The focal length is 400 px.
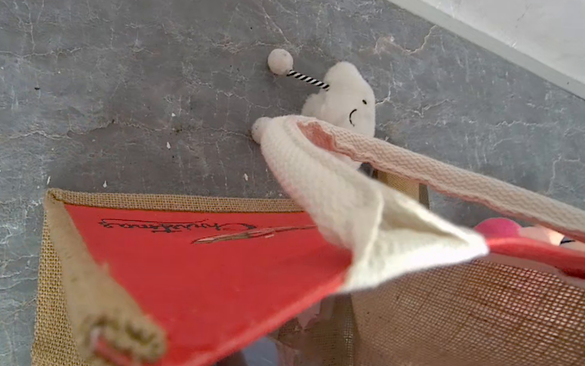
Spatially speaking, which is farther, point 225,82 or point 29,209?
point 225,82

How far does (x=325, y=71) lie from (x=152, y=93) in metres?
0.176

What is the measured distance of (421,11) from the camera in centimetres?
48.8

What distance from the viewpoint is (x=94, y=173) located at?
26.8cm

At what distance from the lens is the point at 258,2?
1.193ft

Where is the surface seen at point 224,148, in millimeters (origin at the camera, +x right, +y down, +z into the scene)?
(-59, -27, 330)

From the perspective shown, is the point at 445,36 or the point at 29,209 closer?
the point at 29,209

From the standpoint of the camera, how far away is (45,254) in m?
0.243

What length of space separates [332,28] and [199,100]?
16.7cm

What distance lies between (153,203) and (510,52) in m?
0.493

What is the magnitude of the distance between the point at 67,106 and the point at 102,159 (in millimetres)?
44

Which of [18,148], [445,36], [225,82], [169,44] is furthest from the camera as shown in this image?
[445,36]

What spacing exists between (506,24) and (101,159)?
503 mm

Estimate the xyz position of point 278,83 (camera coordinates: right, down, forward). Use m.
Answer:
(-0.016, -0.086, 0.367)

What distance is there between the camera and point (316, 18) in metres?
0.401

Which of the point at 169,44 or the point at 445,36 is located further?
the point at 445,36

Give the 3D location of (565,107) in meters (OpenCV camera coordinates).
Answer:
(0.345, -0.097, 0.621)

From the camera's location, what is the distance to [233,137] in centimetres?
33.5

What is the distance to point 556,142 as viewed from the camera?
1.968 ft

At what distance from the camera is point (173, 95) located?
1.010ft

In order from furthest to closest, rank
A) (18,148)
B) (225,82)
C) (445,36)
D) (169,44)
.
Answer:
(445,36) > (225,82) > (169,44) > (18,148)

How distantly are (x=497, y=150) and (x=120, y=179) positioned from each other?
437mm

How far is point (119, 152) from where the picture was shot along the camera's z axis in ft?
0.919
